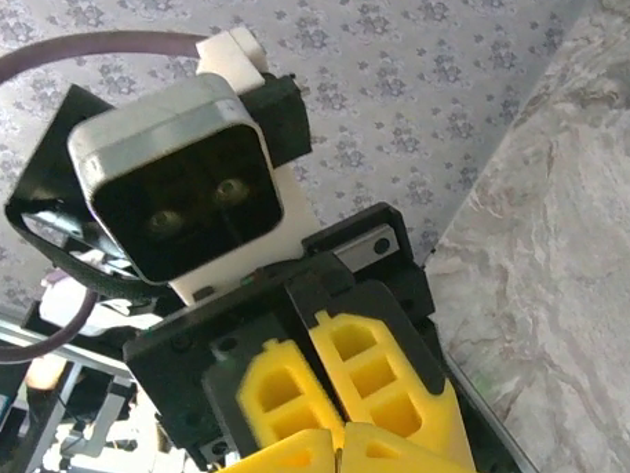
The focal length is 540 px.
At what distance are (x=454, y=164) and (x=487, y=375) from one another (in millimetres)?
346

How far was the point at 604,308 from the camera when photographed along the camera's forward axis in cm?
47.7

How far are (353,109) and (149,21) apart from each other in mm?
284

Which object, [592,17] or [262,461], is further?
[592,17]

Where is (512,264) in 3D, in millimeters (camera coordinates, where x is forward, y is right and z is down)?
(612, 227, 32)

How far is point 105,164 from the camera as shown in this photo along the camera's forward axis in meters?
0.124

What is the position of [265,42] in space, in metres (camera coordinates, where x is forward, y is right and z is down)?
(0.702, -0.064, -0.251)

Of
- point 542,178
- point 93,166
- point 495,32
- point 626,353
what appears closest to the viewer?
point 93,166

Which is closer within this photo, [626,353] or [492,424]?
[626,353]

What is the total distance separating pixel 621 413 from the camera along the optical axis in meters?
0.421

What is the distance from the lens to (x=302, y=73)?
28.50 inches

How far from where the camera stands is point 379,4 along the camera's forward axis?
71.0cm

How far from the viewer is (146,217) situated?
0.430ft

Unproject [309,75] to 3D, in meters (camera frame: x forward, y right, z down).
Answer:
(0.726, -0.007, -0.216)

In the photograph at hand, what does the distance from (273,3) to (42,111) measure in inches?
12.59

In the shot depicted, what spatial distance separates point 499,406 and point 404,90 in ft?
1.439

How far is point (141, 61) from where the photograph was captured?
2.227 feet

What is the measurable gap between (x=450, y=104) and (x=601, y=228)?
1.069ft

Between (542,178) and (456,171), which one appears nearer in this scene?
(542,178)

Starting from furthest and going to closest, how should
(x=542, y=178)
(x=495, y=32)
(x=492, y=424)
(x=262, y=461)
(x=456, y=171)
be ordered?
(x=456, y=171) > (x=495, y=32) > (x=542, y=178) > (x=492, y=424) > (x=262, y=461)

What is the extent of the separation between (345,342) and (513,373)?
0.454 meters

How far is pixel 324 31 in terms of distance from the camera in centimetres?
71.0

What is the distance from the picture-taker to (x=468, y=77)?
30.01 inches
